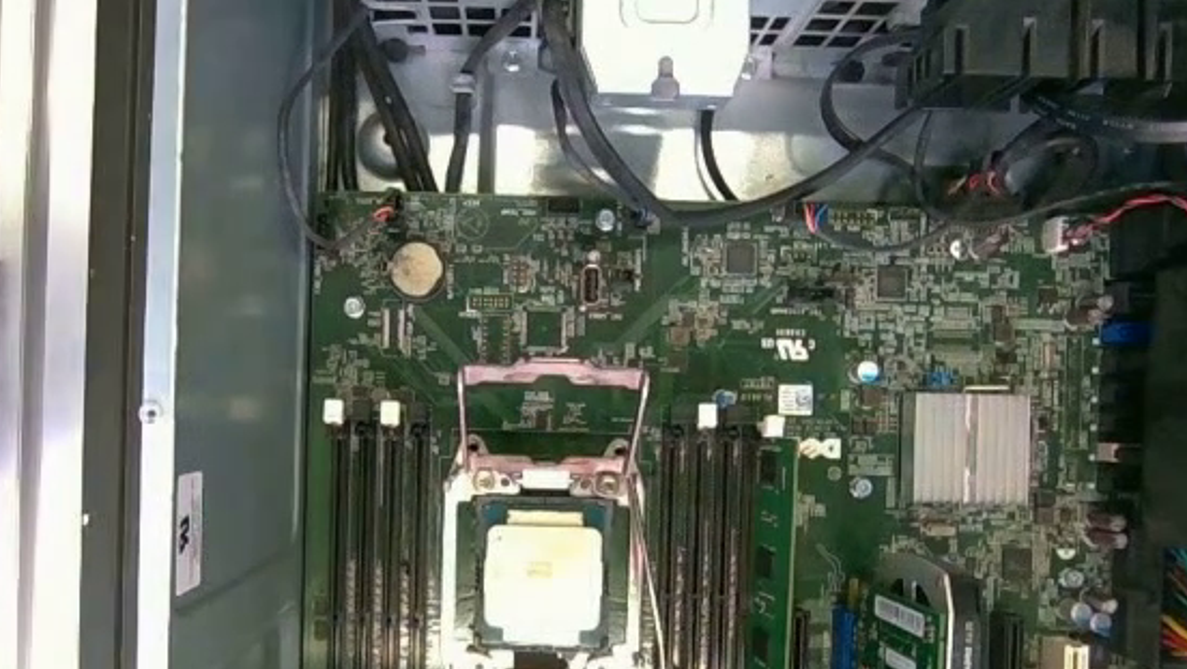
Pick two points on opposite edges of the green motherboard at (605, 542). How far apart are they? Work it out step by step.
Physical size ≈ 30.6 cm
Endpoints: (309, 526), (1108, 570)
Size in the image = √((1108 - 309)² + (570 - 526)²) = 800 px
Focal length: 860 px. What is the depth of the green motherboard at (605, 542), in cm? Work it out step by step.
Distance = focal length × physical size / size in the image = 860 × 30.6 / 800 = 32.9 cm
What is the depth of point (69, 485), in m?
0.347
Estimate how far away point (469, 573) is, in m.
0.324
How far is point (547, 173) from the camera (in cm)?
33.8
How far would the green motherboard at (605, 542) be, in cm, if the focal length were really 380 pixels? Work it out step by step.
Distance = focal length × physical size / size in the image = 380 × 30.6 / 800 = 14.5 cm
